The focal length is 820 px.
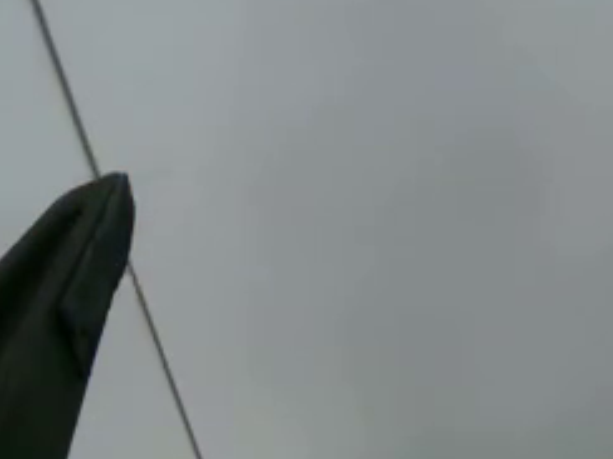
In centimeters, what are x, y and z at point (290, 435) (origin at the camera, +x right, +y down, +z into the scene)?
(-0.7, 10.9, 43.9)

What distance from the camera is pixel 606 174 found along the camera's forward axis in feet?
1.157

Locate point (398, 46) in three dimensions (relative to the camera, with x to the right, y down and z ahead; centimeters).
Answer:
(3.4, -6.5, 29.6)

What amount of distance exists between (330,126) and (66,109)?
9.3 cm

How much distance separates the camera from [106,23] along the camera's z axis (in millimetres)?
277

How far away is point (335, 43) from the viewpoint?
0.292 m

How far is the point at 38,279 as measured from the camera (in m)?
0.103

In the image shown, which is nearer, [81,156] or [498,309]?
[81,156]

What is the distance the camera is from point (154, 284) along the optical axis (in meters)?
0.354

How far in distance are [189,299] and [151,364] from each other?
0.149 feet

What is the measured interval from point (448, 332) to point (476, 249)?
5.5cm

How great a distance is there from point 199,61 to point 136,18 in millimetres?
25

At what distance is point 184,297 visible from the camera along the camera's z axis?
0.362 m

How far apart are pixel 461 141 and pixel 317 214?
2.57 inches

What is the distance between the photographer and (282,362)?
399mm

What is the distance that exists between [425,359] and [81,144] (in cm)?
20.3

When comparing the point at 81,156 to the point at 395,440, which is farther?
the point at 395,440

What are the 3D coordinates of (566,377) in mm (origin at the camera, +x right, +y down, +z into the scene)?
(145, 83, 447)

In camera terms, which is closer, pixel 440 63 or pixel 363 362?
pixel 440 63

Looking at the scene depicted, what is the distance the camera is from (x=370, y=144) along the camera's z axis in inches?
12.68

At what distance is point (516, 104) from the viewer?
32.0 cm
